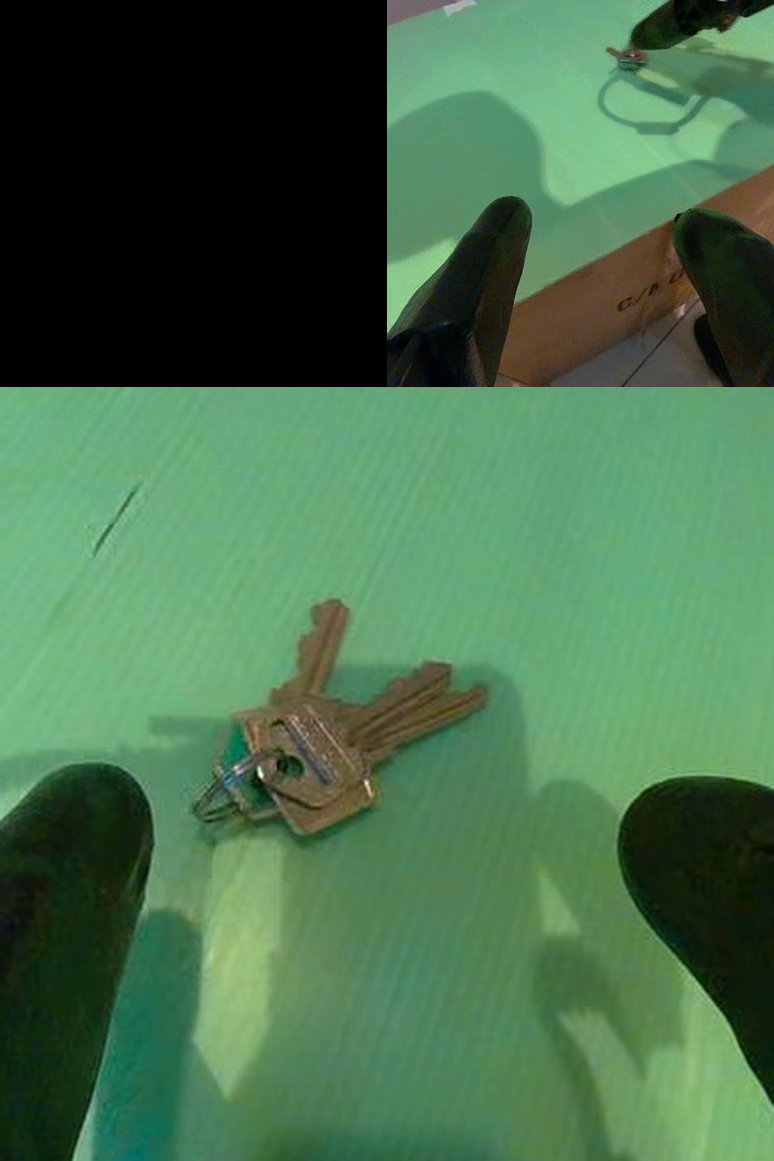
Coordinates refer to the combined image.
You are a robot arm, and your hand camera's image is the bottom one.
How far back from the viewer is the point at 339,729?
5.74 inches

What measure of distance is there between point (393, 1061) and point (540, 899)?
39mm

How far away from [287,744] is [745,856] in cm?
8.1

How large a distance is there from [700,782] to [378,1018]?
2.65 inches

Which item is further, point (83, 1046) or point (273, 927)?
point (273, 927)

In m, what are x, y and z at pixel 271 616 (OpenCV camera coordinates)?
(-0.022, -0.031, 0.156)

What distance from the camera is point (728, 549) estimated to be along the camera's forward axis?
0.19m

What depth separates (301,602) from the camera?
0.16m

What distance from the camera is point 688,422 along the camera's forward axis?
19.9 centimetres

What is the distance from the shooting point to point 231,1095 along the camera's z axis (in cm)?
12.6

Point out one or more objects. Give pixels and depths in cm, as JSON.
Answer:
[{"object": "keys", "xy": [325, 731], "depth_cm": 14.4}]

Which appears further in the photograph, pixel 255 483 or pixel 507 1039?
pixel 255 483

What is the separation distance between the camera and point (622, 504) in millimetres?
185

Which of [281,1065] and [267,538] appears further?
[267,538]

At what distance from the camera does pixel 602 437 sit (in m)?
0.19

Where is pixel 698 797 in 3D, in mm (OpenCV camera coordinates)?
(35, 3, 92)

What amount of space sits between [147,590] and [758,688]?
0.13 m

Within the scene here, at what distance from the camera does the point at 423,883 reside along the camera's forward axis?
0.14m
